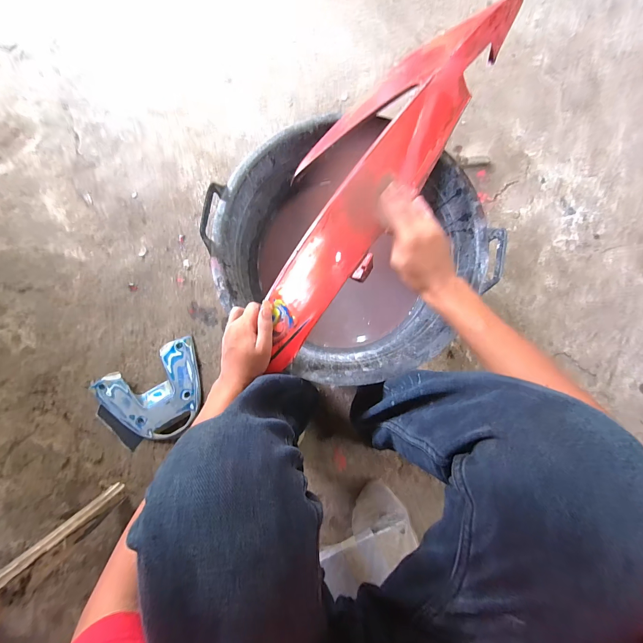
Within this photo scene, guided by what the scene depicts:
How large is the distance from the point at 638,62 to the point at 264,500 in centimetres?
133.7

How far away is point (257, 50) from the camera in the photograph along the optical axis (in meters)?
0.76

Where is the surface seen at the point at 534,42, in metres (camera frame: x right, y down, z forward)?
(0.579, -0.765, 0.818)

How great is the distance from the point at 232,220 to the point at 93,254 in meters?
0.40

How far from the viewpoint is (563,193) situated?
75.3cm

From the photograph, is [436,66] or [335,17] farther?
[335,17]

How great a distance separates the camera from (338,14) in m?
0.78

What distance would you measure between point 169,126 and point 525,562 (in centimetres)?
96.4

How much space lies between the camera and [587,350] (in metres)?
0.70

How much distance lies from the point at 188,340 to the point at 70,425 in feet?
0.95

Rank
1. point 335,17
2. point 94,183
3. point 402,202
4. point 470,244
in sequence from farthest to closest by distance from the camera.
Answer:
point 335,17
point 94,183
point 470,244
point 402,202

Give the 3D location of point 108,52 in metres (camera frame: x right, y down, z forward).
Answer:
(-0.558, -0.704, 0.755)

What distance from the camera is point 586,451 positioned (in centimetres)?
17.1

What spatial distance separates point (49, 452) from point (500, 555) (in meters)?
0.80

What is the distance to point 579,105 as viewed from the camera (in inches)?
30.83

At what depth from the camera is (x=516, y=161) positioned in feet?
2.51

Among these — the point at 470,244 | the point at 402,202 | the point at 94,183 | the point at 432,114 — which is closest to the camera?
the point at 402,202

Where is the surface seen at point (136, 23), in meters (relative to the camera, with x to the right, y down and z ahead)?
(-0.502, -0.806, 0.780)

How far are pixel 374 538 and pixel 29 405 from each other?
72.6cm

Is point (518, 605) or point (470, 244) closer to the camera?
point (518, 605)

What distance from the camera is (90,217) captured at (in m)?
0.68

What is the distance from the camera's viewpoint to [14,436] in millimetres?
604
